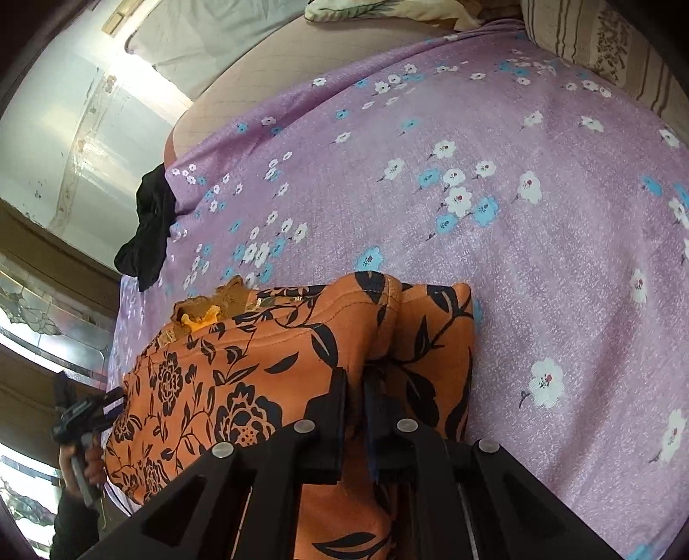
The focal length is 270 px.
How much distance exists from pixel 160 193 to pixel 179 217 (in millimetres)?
124

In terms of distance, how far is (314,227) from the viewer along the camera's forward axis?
0.23 metres

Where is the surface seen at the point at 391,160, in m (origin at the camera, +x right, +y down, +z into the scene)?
(0.039, -0.130, 0.216)

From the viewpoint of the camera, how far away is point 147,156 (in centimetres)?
63.9

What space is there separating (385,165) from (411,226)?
0.09 metres

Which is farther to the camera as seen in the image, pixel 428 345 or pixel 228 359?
pixel 228 359

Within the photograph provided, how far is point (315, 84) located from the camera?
0.33 meters

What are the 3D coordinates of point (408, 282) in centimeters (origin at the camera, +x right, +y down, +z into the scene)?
(3.6, -1.2, 15.8)

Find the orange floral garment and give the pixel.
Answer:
(241, 370)

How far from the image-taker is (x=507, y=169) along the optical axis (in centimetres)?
14.4

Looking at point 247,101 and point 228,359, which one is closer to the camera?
point 228,359

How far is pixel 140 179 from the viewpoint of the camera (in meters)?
0.71

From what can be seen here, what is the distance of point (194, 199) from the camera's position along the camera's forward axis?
0.50 m

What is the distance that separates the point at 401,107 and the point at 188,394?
37.3 cm

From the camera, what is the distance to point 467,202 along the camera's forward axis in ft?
0.51

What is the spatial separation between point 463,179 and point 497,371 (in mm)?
133

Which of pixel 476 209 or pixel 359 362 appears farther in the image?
pixel 476 209

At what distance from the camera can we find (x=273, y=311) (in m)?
0.18
